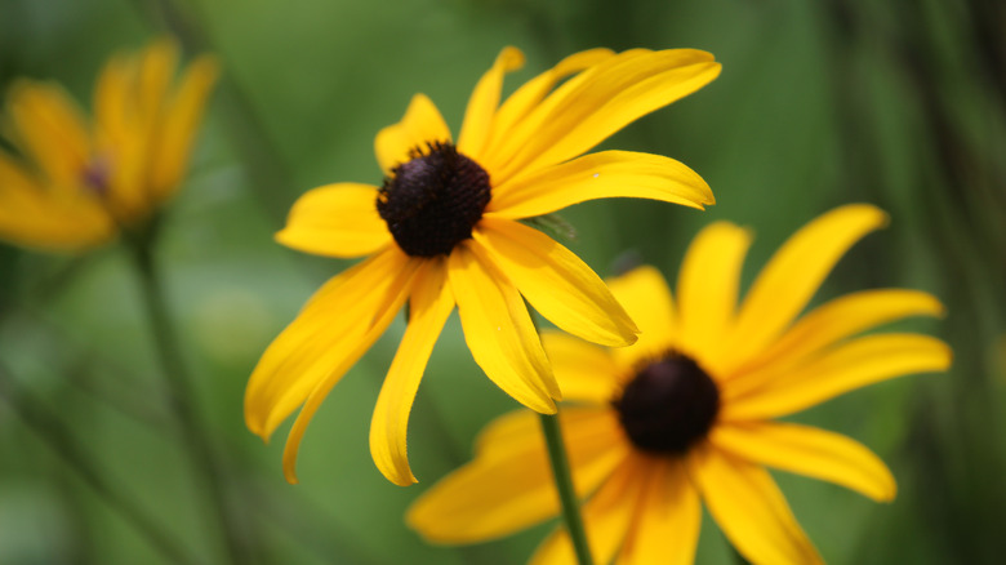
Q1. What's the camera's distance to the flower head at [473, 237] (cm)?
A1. 17.8cm

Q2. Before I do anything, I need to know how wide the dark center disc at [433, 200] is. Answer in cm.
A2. 1.4cm

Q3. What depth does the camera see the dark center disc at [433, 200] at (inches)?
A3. 7.0in

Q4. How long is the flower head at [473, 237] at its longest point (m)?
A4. 0.072m

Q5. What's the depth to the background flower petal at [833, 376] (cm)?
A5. 20.2cm

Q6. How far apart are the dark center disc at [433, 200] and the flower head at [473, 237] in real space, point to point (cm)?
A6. 0.7cm

